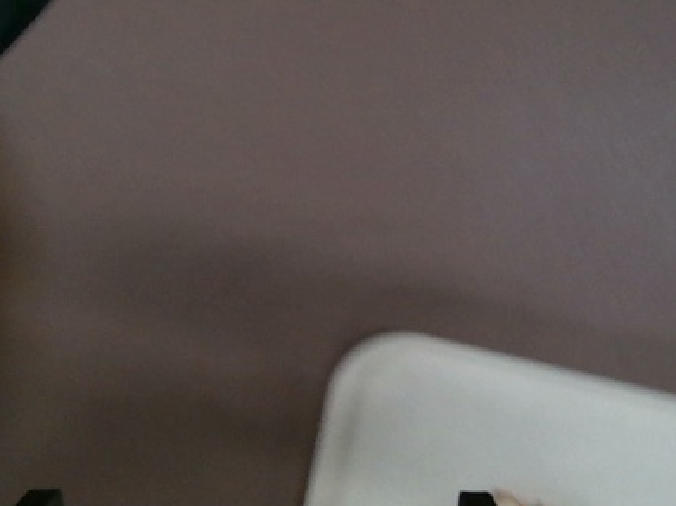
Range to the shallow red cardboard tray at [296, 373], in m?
Not in frame

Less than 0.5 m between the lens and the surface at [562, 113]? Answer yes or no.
Yes

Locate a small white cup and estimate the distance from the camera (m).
Not found

